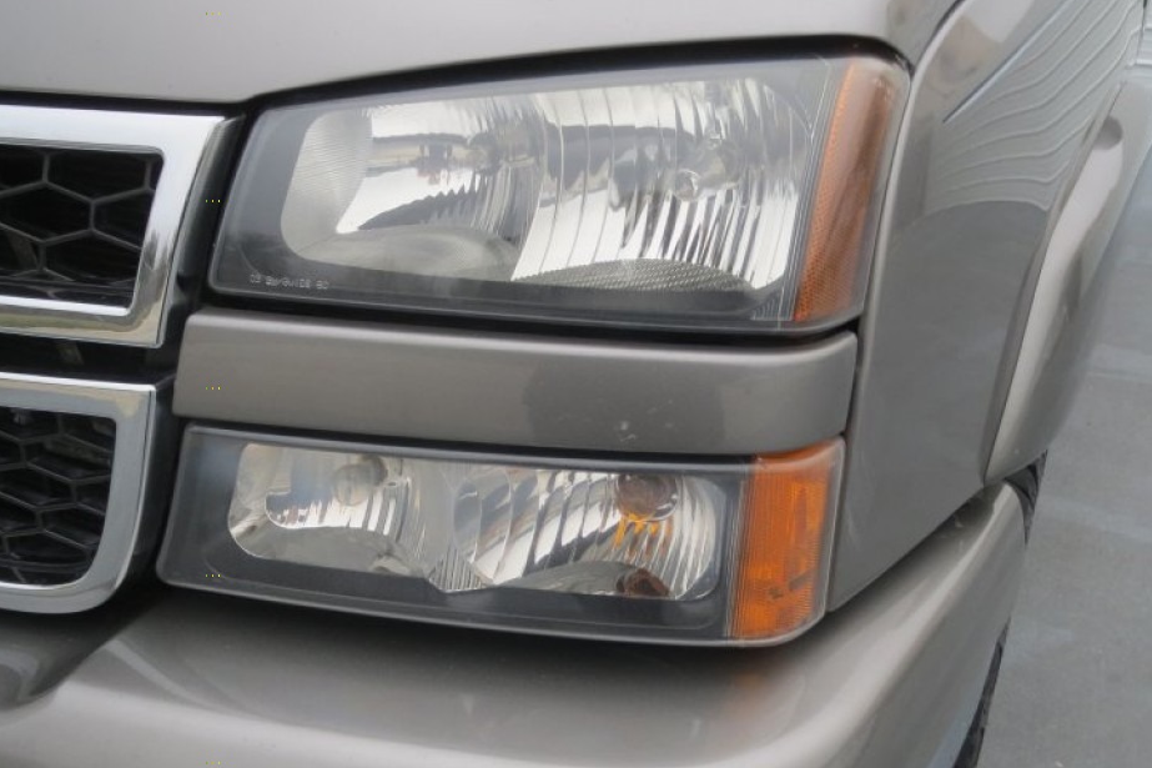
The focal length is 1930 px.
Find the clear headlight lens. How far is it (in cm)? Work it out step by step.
Position in the image: (577, 196)
Edge pixels: (224, 221), (883, 175)
Size in pixels = √((883 - 224)² + (221 - 175)²) = 661 px
Physical size ≈ 42.9 cm
Depth = focal length · physical size / size in pixels = 1930 · 42.9 / 661 = 125.3 cm
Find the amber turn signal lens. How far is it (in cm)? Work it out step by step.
Position in the image: (849, 191)
Edge pixels: (820, 319), (874, 63)
Size in pixels = √((874 - 820)² + (319 - 63)²) = 262 px
Physical size ≈ 16.8 cm
Depth = focal length · physical size / size in pixels = 1930 · 16.8 / 262 = 123.8 cm
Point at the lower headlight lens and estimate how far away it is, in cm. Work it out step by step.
Position in the image: (508, 535)
Edge pixels: (171, 520), (825, 555)
Size in pixels = √((825 - 171)² + (555 - 520)²) = 655 px
Physical size ≈ 43.8 cm
Depth = focal length · physical size / size in pixels = 1930 · 43.8 / 655 = 129.1 cm
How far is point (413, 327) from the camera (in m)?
1.263
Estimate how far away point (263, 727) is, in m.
1.245
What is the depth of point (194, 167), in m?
1.263
